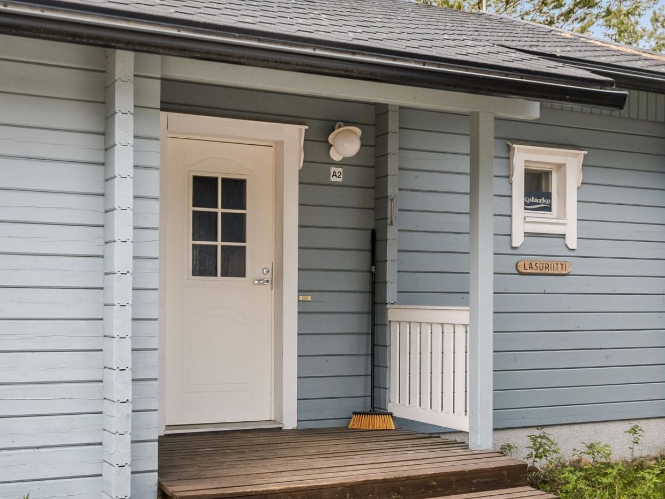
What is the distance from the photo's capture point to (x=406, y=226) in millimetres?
5555

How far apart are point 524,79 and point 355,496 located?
2.26 m

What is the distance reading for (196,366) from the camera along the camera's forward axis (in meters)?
5.12

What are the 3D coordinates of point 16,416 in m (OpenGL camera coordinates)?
(-1.37, -0.72, -3.64)

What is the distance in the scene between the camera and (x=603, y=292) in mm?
6217

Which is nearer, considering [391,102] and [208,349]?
[391,102]

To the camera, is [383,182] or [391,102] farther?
[383,182]

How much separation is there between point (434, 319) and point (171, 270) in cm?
162

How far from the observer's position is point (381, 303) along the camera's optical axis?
18.0 ft

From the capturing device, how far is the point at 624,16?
1545 centimetres

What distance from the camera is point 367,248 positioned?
18.1 feet

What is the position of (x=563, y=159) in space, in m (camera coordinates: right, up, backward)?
(1.68, 0.65, -6.03)

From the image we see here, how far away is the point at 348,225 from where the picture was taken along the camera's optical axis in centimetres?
548

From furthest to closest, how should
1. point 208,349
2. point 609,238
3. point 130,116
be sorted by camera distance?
1. point 609,238
2. point 208,349
3. point 130,116

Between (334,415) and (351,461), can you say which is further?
(334,415)

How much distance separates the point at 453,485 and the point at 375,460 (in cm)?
43

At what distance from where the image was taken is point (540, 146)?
19.5 feet

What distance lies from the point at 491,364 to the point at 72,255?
235 centimetres

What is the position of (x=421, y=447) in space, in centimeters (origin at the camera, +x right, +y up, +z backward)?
(52, -114, -480)

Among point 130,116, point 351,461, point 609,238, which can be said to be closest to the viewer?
point 130,116

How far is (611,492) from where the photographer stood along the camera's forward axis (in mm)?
5016

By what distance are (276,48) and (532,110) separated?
173 centimetres

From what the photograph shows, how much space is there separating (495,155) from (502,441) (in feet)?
6.62
